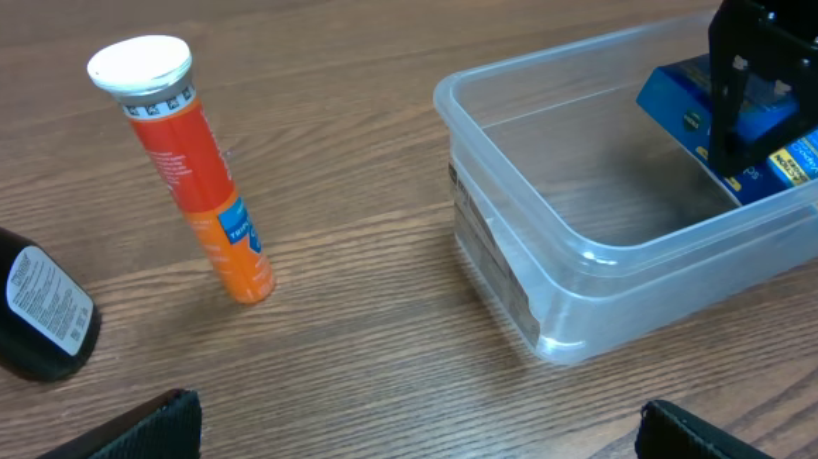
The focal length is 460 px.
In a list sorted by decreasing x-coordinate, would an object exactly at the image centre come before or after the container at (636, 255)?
after
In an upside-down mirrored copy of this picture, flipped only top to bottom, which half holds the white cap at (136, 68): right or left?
left
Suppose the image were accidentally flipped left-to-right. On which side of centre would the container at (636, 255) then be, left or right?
left
